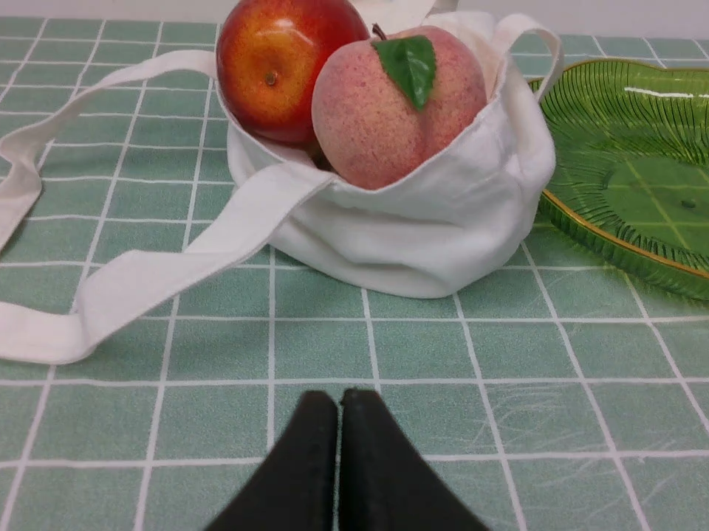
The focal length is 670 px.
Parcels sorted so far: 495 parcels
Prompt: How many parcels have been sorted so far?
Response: 495 parcels

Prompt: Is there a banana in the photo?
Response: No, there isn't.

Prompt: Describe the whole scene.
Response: A white cloth bag holding a red apple and a pink peach with a green leaf sits on a green surface with a white grid pattern. An empty green ribbed dish is to its right, and the bag's straps trail off to the left. The dark tips of a gripper show at the bottom edge.

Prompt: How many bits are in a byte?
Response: Eight bits

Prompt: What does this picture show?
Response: It shows a red apple and a pink peach in a white cloth bag, next to a green dish on a green surface with white grid lines.

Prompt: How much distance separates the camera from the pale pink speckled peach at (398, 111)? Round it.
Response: Approx. 10 inches

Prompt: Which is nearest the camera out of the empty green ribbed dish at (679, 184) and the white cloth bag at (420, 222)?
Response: The white cloth bag

